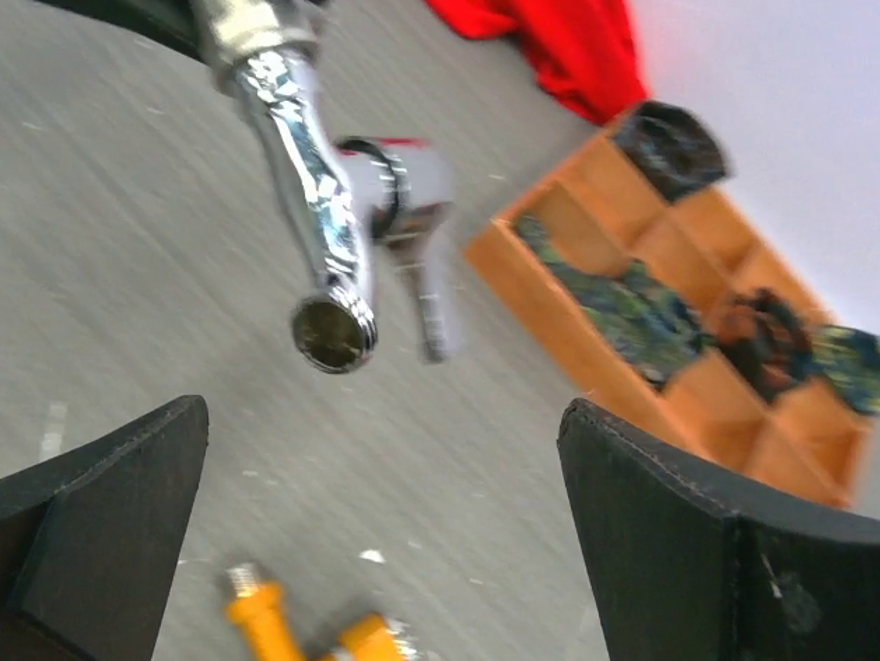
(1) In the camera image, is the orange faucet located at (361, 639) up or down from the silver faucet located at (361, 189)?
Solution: down
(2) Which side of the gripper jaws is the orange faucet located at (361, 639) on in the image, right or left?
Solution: left
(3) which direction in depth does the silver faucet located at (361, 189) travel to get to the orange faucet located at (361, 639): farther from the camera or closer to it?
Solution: farther
